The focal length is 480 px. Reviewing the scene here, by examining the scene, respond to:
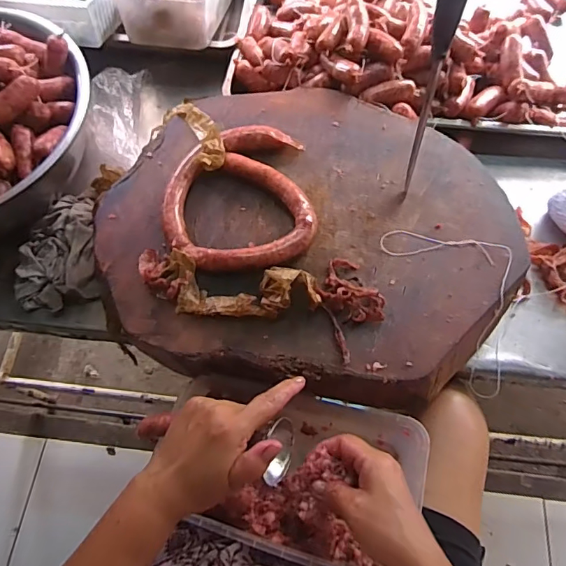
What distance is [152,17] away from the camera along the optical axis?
0.684 metres

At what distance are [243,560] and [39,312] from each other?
1.256ft

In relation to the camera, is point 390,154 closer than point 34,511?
Yes

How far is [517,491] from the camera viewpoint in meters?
1.100

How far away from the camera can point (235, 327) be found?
486 millimetres

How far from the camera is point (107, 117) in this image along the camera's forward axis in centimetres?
67.9

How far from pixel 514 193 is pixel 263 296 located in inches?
15.84

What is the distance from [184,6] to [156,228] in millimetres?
349

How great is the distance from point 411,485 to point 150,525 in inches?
9.70

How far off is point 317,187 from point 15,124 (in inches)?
15.07

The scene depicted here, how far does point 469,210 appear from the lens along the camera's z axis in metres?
0.540

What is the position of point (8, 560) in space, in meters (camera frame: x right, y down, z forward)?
(-0.608, 0.613, 1.053)

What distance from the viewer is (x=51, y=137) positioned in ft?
1.907

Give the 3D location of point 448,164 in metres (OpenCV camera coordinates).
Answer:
(0.196, -0.141, 0.565)

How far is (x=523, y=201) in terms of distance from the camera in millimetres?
648

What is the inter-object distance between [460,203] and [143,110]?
1.690 feet

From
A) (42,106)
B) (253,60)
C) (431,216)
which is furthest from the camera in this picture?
(253,60)

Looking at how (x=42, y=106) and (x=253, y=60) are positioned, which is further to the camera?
(x=253, y=60)

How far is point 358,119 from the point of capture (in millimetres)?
602

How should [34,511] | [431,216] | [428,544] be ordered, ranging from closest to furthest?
[428,544]
[431,216]
[34,511]

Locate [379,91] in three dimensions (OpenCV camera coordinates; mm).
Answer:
(127, -252, 628)

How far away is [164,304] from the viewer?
497 mm

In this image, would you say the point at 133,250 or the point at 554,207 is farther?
the point at 554,207
